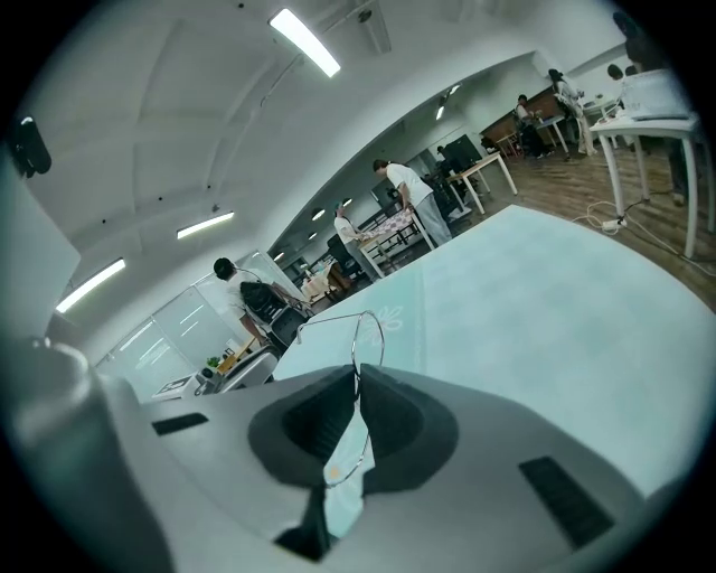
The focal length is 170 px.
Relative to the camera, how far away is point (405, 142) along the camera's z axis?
401.4 centimetres

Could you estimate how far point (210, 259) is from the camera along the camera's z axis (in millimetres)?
3012

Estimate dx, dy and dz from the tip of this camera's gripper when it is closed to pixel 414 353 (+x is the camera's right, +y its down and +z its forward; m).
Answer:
(0.119, 0.083, 0.200)

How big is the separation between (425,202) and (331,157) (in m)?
2.028

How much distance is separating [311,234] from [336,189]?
1474mm

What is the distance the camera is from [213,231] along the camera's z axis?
3329mm

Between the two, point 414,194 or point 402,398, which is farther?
point 414,194

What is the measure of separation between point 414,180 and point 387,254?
1647 mm

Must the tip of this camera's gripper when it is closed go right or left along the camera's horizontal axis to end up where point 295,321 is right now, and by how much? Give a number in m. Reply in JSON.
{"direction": "left", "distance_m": 0.506}

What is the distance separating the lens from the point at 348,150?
8.494 ft

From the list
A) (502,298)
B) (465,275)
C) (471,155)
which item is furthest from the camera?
(471,155)

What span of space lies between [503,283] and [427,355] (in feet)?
0.706

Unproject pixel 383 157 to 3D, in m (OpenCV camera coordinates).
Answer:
(0.794, -3.798, 4.370)

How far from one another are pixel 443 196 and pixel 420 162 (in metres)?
2.985

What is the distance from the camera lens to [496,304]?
260mm

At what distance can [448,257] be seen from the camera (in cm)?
51.5

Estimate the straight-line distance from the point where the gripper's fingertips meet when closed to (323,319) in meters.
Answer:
0.725

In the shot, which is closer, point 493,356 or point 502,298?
point 493,356

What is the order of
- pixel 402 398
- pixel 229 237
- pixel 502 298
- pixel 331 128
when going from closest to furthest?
pixel 402 398 → pixel 502 298 → pixel 331 128 → pixel 229 237

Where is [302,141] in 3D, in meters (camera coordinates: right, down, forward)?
(-1.021, -2.679, 2.558)

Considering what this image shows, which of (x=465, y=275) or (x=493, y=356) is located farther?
(x=465, y=275)

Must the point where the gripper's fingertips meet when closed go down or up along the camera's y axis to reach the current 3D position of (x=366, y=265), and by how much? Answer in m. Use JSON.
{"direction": "up", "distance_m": 0.359}

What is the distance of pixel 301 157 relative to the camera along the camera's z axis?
2748mm

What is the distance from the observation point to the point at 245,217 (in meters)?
3.704

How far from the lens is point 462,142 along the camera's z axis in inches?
72.88

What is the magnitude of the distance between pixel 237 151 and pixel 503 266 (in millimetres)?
3912

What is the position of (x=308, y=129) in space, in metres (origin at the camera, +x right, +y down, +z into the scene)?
(-0.892, -2.835, 2.404)
